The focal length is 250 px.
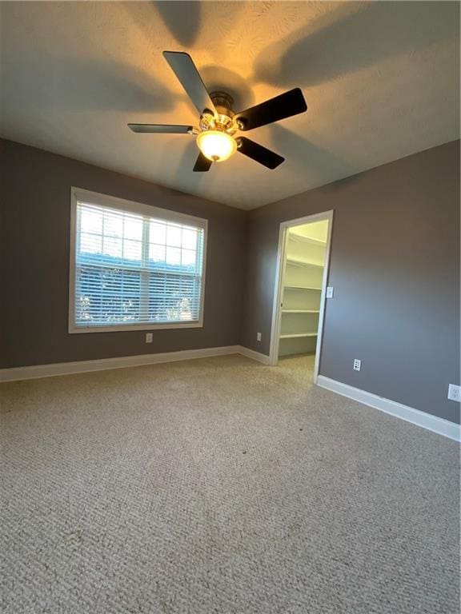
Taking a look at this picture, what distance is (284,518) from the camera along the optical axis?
3.91ft

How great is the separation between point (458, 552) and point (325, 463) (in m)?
0.65

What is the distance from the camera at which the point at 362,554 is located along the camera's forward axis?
1.04 meters

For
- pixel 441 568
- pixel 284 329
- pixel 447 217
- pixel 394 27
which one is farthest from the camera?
pixel 284 329

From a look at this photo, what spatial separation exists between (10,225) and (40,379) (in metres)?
1.59

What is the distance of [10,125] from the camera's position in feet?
7.16

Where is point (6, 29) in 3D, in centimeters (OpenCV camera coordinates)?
(-121, -150, 135)

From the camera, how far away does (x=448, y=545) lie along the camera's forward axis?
1.11m

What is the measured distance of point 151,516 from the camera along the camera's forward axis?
45.9 inches

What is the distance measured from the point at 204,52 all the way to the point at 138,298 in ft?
8.28

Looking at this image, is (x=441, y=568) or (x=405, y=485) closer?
(x=441, y=568)

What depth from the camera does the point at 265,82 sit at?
1.59 m

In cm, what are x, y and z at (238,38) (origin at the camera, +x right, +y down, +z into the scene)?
(4, -143, 132)

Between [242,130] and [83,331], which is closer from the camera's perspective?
[242,130]

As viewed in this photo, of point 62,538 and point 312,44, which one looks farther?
point 312,44

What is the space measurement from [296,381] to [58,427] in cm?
241

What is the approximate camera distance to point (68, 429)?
5.86 feet

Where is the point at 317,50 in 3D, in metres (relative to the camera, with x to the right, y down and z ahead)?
(0.47, -1.40, 1.36)

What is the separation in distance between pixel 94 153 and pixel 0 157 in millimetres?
835

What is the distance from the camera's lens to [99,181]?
9.38ft

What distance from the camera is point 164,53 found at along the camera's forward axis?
1152 mm

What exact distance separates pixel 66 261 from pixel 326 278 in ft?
9.64

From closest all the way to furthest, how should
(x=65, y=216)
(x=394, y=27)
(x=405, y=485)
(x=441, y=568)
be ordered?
1. (x=441, y=568)
2. (x=394, y=27)
3. (x=405, y=485)
4. (x=65, y=216)
